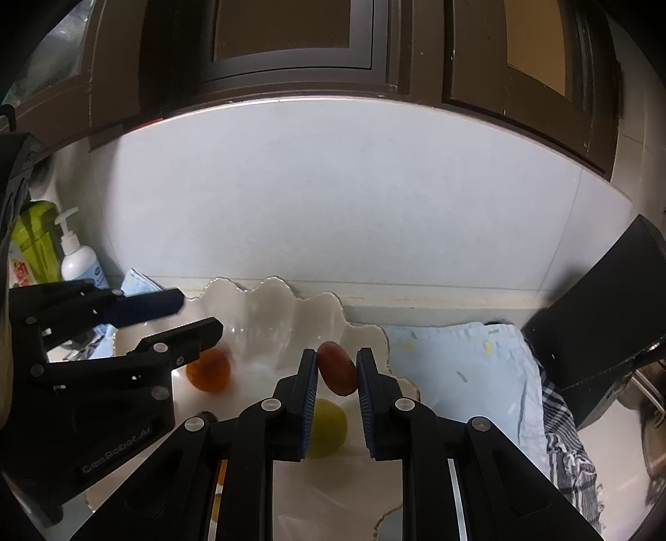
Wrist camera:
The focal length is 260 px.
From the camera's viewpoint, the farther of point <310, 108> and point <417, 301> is point <417, 301>.
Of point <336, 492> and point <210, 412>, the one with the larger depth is point <210, 412>.
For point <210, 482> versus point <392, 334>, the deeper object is point <392, 334>.
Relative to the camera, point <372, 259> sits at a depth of 26.1 centimetres.
